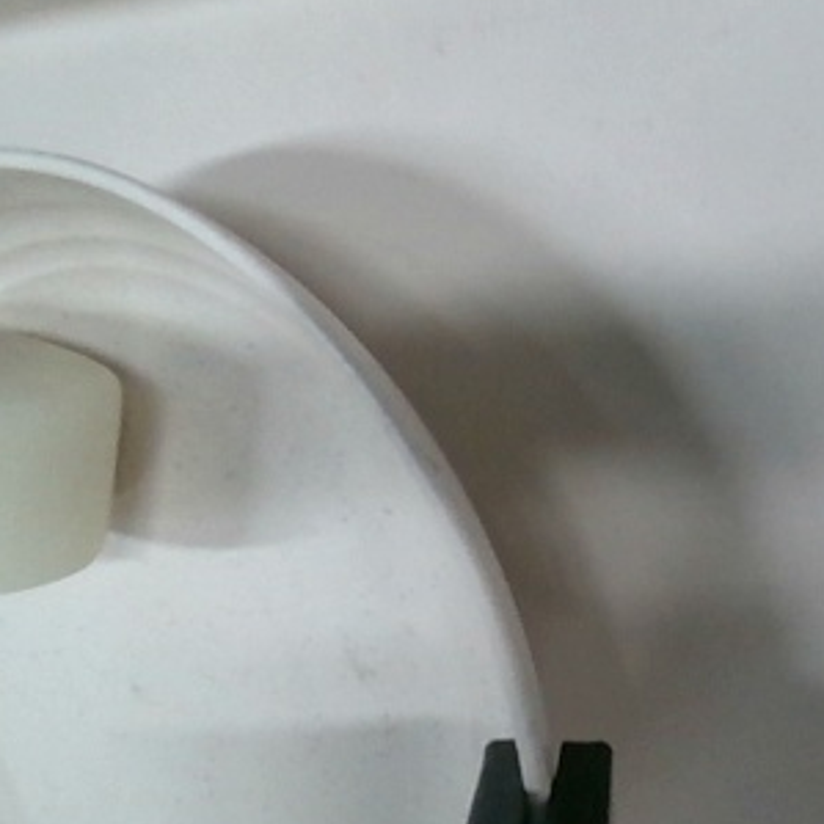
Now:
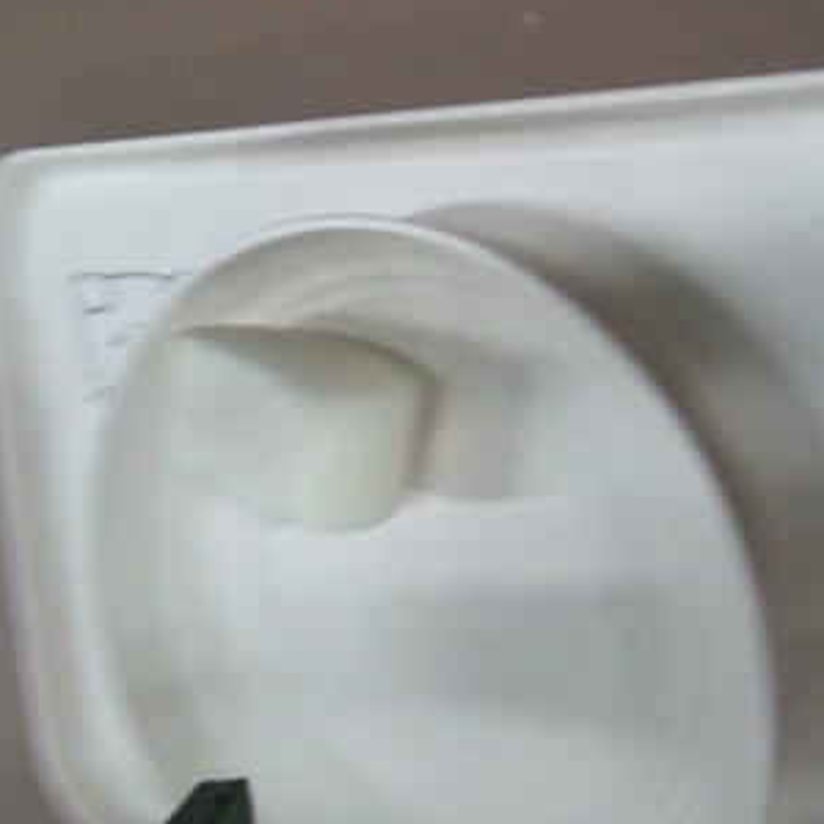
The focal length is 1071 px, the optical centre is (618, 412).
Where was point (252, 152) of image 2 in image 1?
[15, 25]
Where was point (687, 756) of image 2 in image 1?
hidden
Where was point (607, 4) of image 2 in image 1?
out of view
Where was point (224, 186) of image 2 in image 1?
out of view
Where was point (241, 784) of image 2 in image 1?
on the gripper
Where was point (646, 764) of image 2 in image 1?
out of view
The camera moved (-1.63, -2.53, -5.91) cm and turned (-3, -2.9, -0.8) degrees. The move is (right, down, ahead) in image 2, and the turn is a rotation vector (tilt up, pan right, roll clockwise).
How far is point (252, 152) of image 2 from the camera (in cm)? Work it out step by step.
In image 1: (15, 25)
Lens distortion: small
Without the rotation = (15, 25) rotated by (3, 2.9, 0.8) degrees = (79, -36)
Disparity in y = -36 - 152 = -188 px
Pixels from centre = -36 - 412 = -448 px
Depth = (focal length * move down - pixels from centre * move ahead) / disparity = (1071 * (-2.53) - (-448) * (-5.91)) / (-188) = (-2709.63 - 2647.68) / (-188) = -5357.31 / (-188) = 28.5 cm
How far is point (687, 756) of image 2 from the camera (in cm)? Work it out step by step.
In image 1: hidden, so can't triangulate
Depth by eye ~ 25.2 cm
